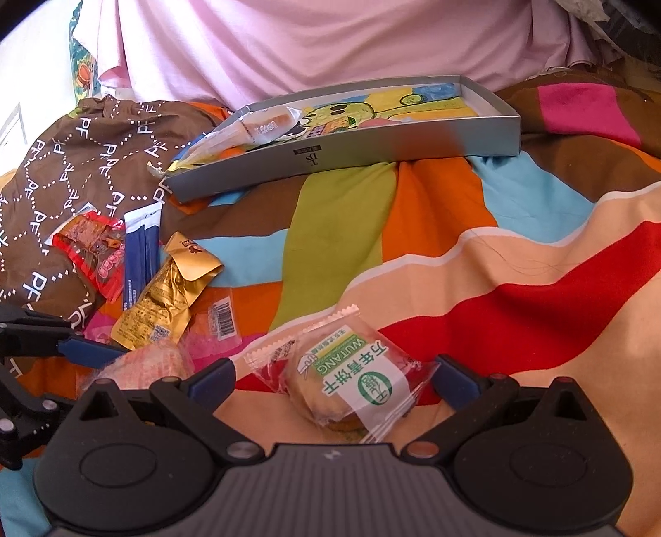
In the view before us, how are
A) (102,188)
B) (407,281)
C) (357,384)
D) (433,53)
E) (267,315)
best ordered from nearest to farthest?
(357,384), (407,281), (267,315), (102,188), (433,53)

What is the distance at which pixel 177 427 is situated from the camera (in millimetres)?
66

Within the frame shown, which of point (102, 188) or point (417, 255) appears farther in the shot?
point (102, 188)

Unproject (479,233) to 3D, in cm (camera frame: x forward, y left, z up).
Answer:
(16.1, -8.4, 3.1)

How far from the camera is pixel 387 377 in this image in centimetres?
11.9

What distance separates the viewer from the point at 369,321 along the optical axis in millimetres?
163

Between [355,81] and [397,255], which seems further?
[355,81]

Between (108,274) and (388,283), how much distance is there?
25.4 cm

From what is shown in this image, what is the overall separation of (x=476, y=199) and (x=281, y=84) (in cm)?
40.0

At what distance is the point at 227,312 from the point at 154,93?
0.535 meters

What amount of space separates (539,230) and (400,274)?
0.095 meters

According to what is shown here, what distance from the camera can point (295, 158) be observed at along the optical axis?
0.245 meters

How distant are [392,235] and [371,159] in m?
0.087

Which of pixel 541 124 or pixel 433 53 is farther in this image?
pixel 433 53

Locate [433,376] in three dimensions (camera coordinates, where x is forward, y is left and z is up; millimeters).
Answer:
(123, -43, -39)

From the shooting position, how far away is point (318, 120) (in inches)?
14.69

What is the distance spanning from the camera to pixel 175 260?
211 millimetres

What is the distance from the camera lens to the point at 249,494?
0.040 metres

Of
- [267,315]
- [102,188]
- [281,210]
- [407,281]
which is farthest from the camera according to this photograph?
[102,188]

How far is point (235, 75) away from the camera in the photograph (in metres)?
0.418

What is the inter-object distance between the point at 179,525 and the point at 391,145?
0.253 metres

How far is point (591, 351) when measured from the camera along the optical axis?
0.090 meters

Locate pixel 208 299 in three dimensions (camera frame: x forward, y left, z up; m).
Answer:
(0.214, 0.093, -0.010)
